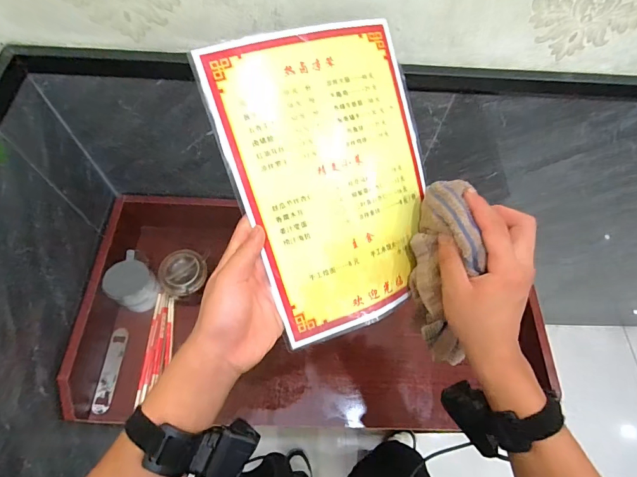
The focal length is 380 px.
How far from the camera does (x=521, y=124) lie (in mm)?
602

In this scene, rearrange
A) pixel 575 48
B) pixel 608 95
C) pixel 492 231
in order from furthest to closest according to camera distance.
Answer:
pixel 608 95, pixel 575 48, pixel 492 231

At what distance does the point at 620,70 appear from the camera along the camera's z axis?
1.752ft

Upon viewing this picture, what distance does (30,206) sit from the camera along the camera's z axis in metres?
0.542

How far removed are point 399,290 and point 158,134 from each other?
46.7cm

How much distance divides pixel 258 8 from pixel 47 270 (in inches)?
19.48

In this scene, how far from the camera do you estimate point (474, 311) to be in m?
0.350

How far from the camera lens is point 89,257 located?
0.695 m

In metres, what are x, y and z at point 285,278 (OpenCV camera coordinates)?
(-0.032, 0.039, 0.375)

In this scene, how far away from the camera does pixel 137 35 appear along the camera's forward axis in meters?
0.479

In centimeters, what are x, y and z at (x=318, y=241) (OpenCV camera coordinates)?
(0.0, 0.3, 37.7)

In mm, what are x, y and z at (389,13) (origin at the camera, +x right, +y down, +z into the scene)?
(86, -275, 462)

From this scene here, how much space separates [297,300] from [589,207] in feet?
2.630

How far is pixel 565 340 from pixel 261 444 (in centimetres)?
161.6

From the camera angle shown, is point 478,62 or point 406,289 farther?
point 478,62

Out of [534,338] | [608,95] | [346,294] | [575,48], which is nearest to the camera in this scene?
[346,294]

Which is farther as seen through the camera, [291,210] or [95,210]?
[95,210]

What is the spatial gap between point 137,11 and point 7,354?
1.573 feet

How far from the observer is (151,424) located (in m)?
0.317

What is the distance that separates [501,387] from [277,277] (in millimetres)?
231

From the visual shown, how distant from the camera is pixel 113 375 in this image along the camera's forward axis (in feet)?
2.305

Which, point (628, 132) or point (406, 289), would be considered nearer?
point (406, 289)

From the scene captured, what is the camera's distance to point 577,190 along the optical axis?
0.781m
